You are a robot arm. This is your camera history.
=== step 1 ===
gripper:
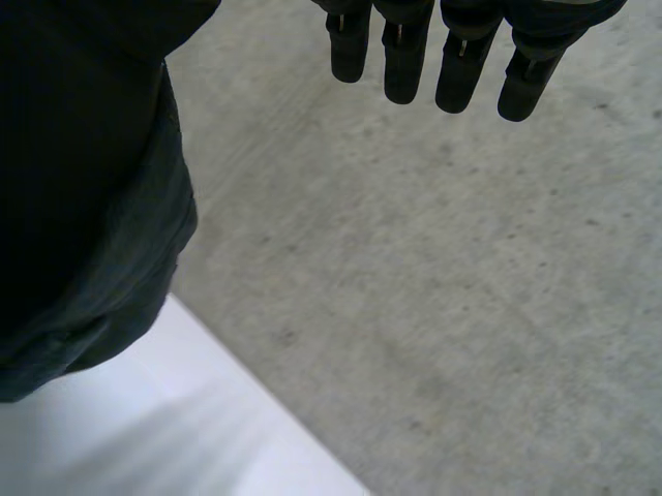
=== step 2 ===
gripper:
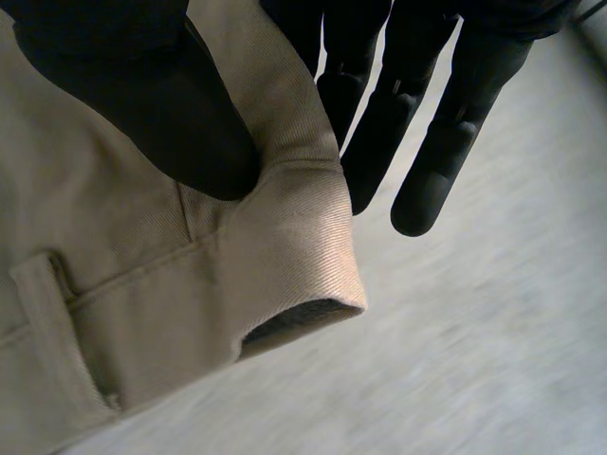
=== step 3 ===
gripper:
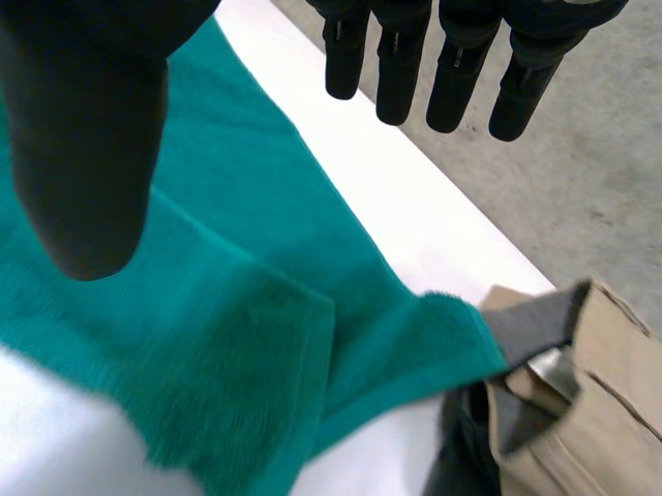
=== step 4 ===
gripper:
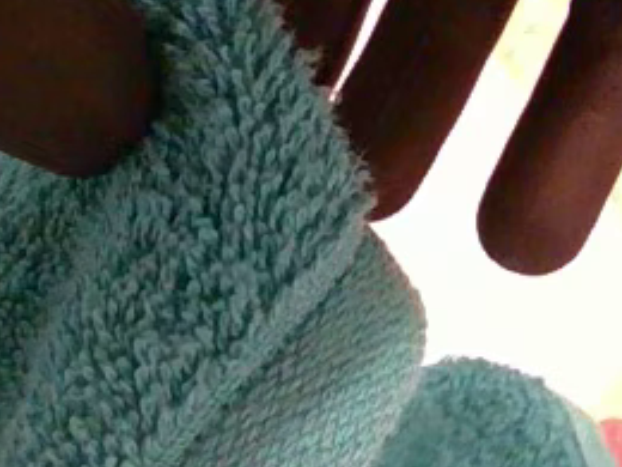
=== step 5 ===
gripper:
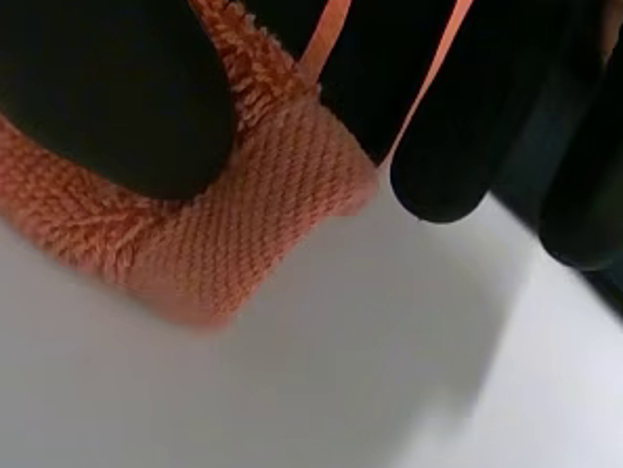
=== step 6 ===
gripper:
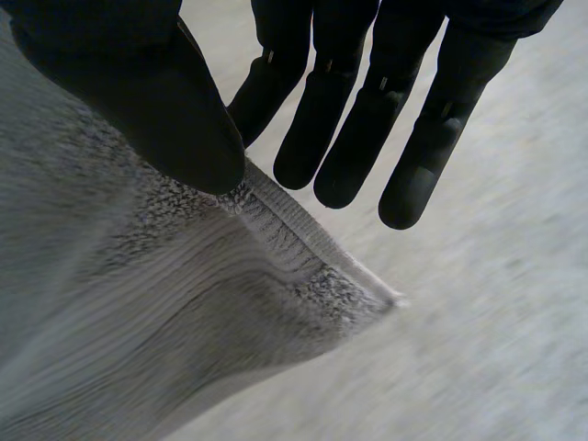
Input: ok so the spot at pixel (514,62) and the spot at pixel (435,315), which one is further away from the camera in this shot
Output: The spot at pixel (514,62).
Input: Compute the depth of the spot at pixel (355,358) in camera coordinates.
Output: 0.540 m.
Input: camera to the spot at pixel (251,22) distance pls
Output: 0.633 m.
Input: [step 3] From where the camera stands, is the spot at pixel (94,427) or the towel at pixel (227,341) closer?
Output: The spot at pixel (94,427).
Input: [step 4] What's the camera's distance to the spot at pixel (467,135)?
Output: 0.490 m.
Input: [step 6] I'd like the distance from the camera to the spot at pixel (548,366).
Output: 0.598 m.
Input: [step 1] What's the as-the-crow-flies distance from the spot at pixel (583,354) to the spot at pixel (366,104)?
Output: 0.423 m.
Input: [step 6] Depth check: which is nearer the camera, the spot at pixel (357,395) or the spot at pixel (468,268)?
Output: The spot at pixel (357,395).
